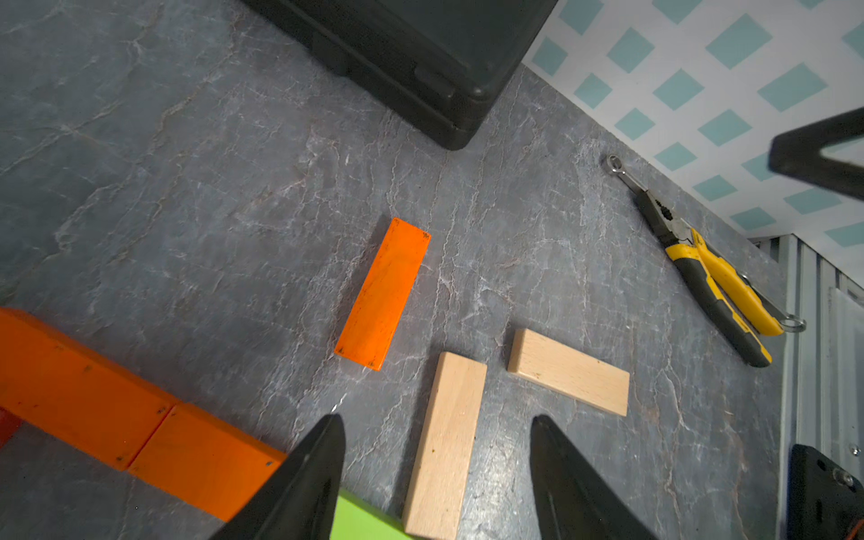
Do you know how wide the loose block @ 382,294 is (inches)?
1
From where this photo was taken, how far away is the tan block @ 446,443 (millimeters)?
178
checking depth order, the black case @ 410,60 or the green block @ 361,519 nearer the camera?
green block
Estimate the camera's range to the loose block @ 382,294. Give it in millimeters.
188
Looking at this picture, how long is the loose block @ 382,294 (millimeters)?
89
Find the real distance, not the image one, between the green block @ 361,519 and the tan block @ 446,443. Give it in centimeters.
6
